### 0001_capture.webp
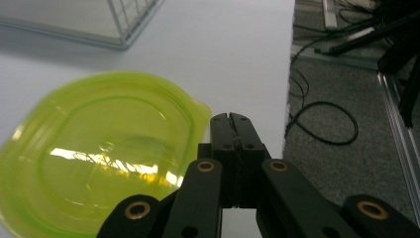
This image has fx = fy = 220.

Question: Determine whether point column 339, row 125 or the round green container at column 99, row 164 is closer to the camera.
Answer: the round green container at column 99, row 164

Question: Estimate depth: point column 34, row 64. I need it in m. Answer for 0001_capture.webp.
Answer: 0.239m

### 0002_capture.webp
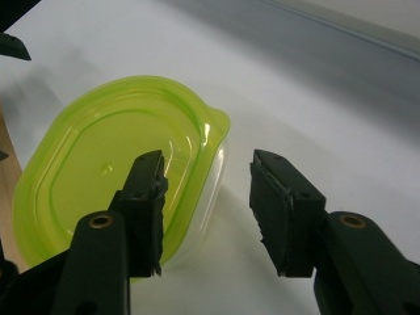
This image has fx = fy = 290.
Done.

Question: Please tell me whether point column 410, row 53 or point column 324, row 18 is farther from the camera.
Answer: point column 324, row 18

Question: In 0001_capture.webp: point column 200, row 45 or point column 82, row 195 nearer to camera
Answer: point column 82, row 195

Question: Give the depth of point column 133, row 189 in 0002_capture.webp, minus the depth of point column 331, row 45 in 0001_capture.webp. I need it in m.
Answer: -1.193m

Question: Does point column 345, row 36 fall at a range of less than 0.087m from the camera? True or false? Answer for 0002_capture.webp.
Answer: false

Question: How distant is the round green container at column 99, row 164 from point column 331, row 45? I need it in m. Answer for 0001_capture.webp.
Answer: 1.448m

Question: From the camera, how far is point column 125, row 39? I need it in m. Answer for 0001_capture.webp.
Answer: 0.249m

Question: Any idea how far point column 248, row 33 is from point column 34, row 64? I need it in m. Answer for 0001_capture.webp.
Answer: 0.255m

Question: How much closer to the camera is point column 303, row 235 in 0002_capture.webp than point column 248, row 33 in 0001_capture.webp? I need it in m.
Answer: 0.203m

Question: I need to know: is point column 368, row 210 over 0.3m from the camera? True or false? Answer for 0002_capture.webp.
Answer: false

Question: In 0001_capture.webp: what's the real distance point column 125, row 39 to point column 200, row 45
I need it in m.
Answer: 0.088m

